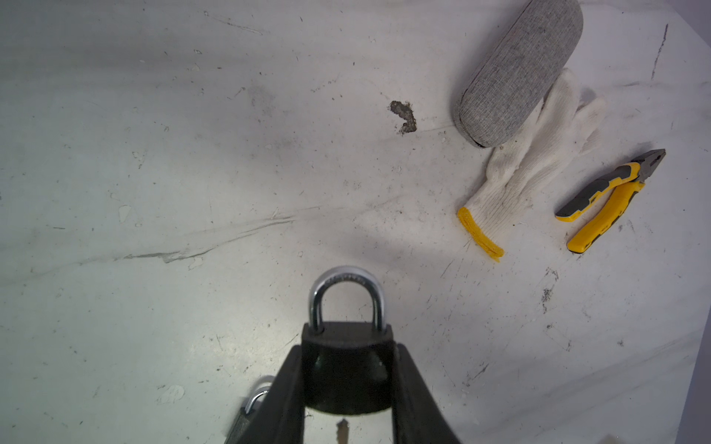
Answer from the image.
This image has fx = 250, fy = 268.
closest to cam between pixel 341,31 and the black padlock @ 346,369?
black padlock @ 346,369

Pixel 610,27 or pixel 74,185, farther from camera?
pixel 610,27

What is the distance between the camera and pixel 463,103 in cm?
21.5

